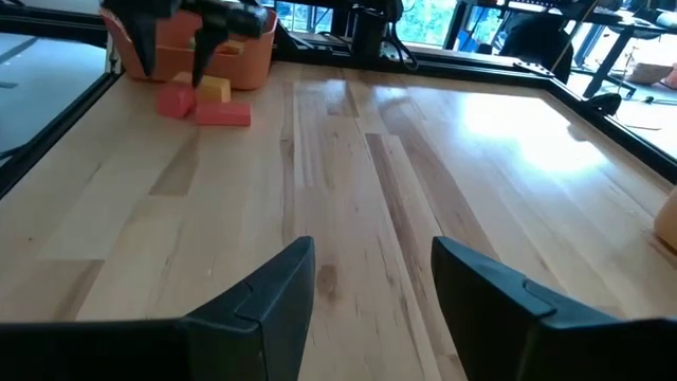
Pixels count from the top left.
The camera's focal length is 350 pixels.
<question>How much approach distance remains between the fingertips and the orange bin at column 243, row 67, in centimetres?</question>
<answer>37.4</answer>
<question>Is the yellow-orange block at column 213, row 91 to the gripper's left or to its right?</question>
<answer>left</answer>
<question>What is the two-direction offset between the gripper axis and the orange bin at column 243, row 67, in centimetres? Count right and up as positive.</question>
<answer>(-14.3, 5.0)</answer>
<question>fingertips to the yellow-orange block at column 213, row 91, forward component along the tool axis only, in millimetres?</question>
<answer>326</answer>
